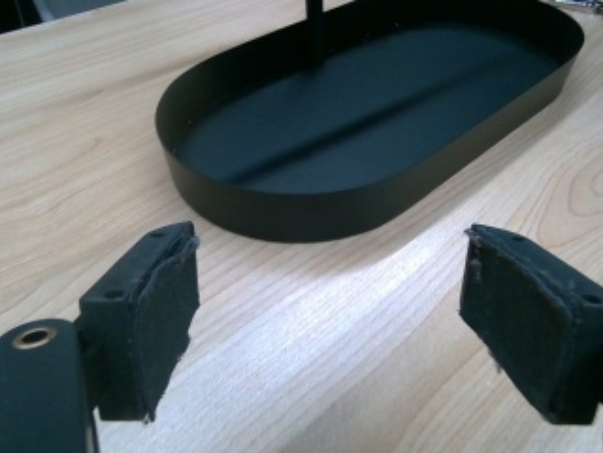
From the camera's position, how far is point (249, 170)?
22.1cm

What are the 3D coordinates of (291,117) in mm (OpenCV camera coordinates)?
(-7, -67, 255)

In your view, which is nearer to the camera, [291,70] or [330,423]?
[330,423]

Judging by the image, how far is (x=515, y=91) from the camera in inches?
10.67

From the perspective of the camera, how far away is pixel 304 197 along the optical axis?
167 mm

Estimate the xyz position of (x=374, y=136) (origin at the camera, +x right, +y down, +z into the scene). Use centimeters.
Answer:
(4.2, -5.2, 24.1)

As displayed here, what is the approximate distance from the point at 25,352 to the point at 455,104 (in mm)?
264

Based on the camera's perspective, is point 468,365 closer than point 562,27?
Yes

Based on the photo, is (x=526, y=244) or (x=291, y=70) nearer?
(x=526, y=244)

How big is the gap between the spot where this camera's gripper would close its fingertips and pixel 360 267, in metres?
0.068

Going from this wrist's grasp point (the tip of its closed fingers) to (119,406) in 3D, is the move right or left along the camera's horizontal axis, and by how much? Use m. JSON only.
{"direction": "left", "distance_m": 0.039}

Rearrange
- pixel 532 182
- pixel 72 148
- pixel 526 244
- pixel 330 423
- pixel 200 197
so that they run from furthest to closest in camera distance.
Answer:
pixel 72 148, pixel 532 182, pixel 200 197, pixel 330 423, pixel 526 244

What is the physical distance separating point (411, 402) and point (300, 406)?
0.123 feet

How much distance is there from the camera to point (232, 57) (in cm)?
25.9

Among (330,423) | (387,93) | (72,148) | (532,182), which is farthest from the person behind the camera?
(387,93)

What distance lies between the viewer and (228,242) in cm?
18.9

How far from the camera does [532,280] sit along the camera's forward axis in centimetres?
7.6

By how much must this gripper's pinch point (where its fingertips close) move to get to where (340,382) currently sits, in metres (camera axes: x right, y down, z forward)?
(0.006, 0.047, 0.030)

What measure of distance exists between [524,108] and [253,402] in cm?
21.3

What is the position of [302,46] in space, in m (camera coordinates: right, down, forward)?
(0.000, -0.129, 0.292)

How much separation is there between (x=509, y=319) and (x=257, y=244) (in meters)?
0.123

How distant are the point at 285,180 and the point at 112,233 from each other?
90 millimetres

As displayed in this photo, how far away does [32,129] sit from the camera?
25.8 cm

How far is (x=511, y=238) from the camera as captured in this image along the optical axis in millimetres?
90

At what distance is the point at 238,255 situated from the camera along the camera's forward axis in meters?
0.183

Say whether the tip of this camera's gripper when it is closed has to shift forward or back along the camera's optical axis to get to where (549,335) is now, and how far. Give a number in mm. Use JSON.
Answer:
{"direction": "back", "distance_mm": 42}
